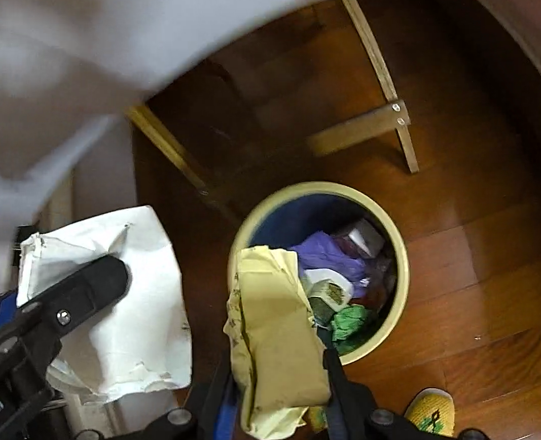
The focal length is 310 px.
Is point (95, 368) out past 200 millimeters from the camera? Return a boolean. False
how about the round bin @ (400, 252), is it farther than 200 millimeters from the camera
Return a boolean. True
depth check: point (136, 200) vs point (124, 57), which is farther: Point (136, 200).
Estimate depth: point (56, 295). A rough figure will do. About 89 millimeters.
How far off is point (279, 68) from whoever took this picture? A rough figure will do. About 791 millimeters.
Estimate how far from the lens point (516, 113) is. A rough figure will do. About 491 millimeters.
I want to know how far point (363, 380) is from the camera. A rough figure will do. About 541 millimeters.
